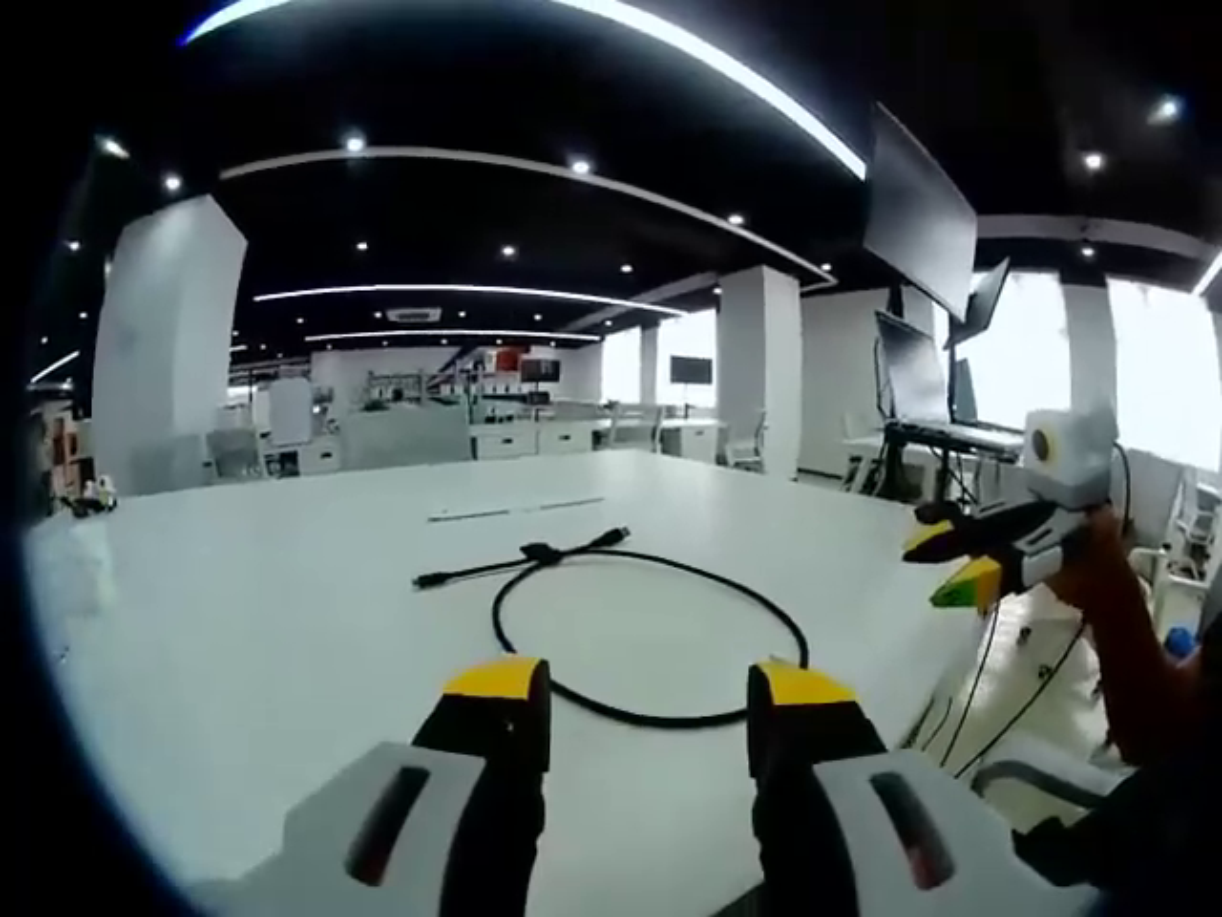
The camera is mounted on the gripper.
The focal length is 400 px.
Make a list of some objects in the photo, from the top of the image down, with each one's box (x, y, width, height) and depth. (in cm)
- black monitor: [863, 105, 115, 216], 60.1 cm
- black monitor: [874, 311, 75, 111], 74.2 cm
- black monitor: [670, 355, 42, 31], 481.2 cm
- black monitor: [519, 357, 40, 27], 546.9 cm
- white chair: [607, 403, 56, 50], 300.0 cm
- white chair: [724, 411, 42, 63], 374.7 cm
- white cabinet: [538, 422, 56, 33], 270.7 cm
- white cabinet: [475, 424, 63, 36], 249.8 cm
- white cabinet: [300, 436, 42, 40], 177.7 cm

